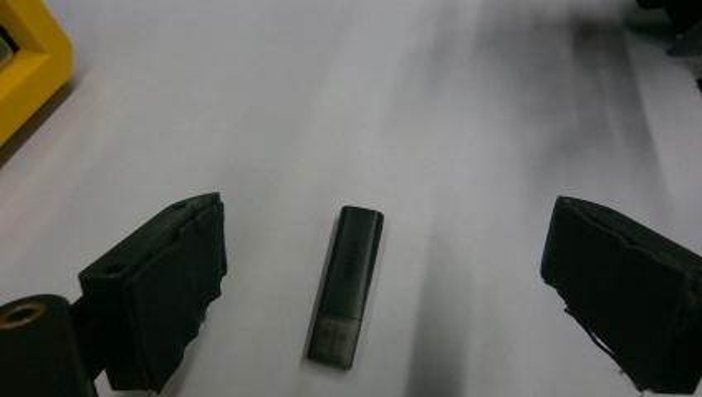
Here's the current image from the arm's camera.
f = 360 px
**For my lab report, what is the width of the stick (centimetres)? Just the number.**
1.7

**How long is it, the stick (centimetres)? Just the number.**
5.9

**distance camera the stick
Report lengths in centimetres. Just the number.**
13.2

